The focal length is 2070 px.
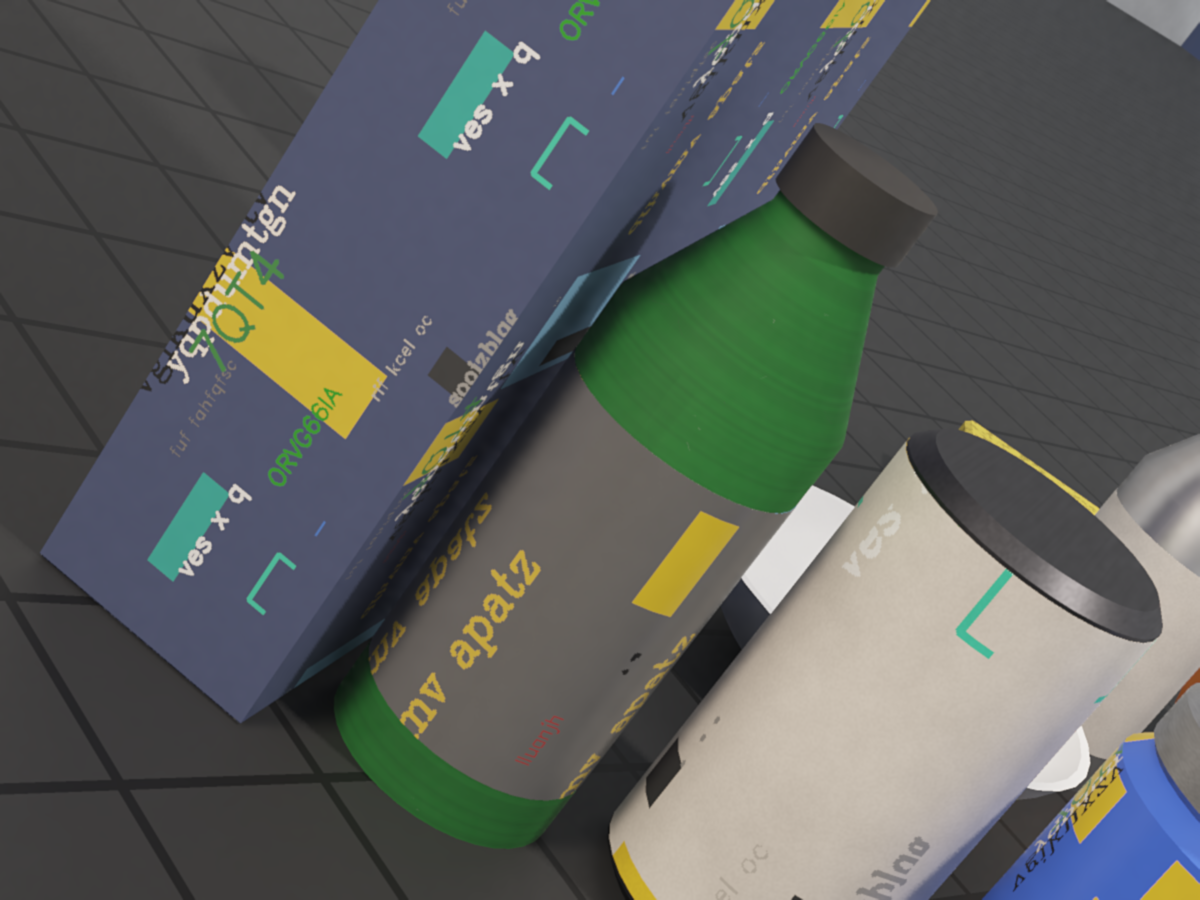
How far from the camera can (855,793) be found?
0.426m

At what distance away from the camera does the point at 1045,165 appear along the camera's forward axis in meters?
1.891

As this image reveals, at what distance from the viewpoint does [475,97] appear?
0.384 m

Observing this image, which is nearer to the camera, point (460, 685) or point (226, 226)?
point (460, 685)

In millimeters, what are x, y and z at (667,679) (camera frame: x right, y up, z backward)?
(18, -62, -562)

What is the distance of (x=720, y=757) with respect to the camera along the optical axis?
44.3 cm

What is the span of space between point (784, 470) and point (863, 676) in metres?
0.047

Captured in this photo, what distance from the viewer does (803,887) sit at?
0.435 m

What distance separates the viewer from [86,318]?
0.535m

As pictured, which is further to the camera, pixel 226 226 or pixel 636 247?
pixel 226 226

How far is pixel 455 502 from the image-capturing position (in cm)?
46.2

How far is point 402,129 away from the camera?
390mm

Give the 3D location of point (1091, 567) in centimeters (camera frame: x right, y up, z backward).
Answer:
(10.1, -2.4, -42.4)

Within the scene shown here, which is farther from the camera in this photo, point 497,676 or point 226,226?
point 226,226

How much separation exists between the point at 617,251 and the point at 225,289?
8.0cm

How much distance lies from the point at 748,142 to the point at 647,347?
0.274 feet

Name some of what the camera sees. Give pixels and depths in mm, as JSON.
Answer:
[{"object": "can", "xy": [894, 691], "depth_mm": 419}]

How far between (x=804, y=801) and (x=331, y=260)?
5.80 inches
